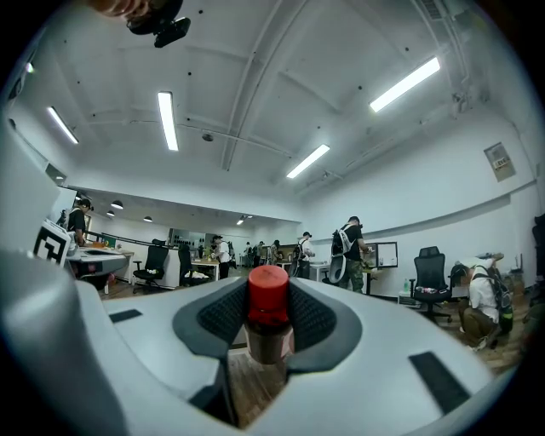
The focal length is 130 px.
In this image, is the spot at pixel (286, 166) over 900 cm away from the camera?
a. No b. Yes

a.

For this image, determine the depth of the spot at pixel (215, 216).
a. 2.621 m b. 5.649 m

b.

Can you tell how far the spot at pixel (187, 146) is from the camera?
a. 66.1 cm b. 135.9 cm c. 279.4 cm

c.

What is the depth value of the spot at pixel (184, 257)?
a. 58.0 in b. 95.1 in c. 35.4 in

b.

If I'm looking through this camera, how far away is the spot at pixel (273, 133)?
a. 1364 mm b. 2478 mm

b.

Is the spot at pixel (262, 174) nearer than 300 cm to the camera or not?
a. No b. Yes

a.

